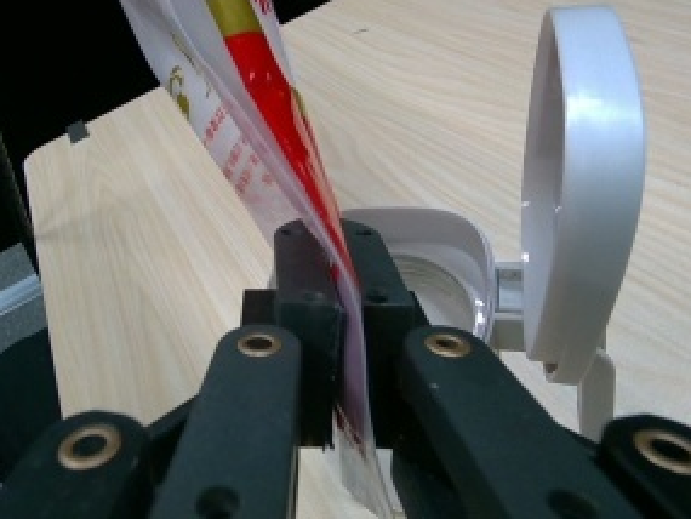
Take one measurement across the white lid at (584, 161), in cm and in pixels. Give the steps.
True size ~ 8.4 cm
Edges: (569, 382), (595, 5)
Size in the image = sqrt((595 - 569)**2 + (382 - 5)**2) = 378 px
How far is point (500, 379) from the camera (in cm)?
6.4
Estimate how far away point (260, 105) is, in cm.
8.3
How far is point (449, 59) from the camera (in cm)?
46.2
